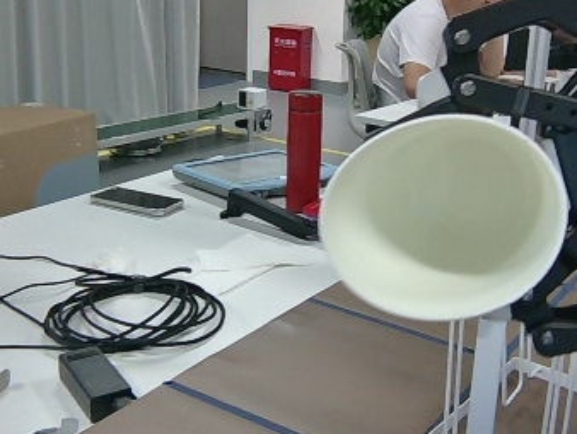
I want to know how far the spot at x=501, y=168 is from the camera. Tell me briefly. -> Roughly 29.0 cm.
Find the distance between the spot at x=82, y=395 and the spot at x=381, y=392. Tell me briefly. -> Straight line: 31.0 cm.
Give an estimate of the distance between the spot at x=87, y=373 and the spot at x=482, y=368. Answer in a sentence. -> The distance is about 46.7 cm.
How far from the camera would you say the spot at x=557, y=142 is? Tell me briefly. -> About 30.8 cm from the camera.
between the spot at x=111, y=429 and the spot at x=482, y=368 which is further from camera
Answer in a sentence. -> I'd go with the spot at x=111, y=429.
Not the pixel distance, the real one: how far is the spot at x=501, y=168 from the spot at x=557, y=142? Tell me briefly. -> Close to 3.5 cm.
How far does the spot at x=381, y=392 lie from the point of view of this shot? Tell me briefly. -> Approximately 75.4 cm.
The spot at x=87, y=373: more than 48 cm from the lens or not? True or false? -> True
